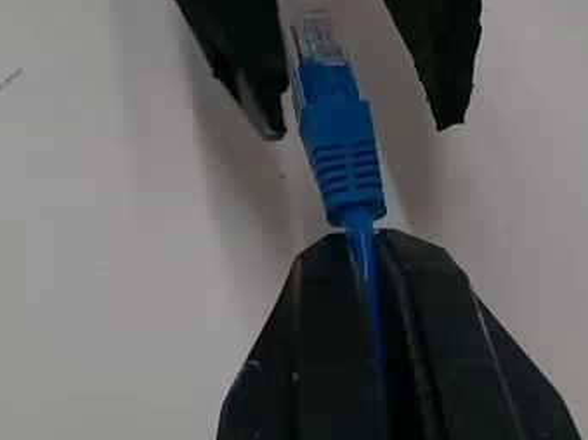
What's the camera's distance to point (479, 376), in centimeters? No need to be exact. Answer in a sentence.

Relative to the camera, point (479, 376) sits at a depth of 7 cm.

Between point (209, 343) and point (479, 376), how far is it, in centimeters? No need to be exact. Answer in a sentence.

From point (479, 376) to point (209, 343) it is 9 cm.

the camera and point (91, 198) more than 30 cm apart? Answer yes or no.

No

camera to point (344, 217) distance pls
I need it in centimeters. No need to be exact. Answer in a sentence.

In camera coordinates, point (344, 217) has a depth of 11 cm.

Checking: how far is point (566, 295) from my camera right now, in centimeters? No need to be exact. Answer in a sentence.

The z-distance from the camera to point (566, 295) is 16 cm.

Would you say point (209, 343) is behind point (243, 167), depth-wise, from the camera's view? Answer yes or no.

No

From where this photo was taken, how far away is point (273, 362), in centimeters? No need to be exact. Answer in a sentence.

The distance from the camera to point (273, 362) is 7 cm.

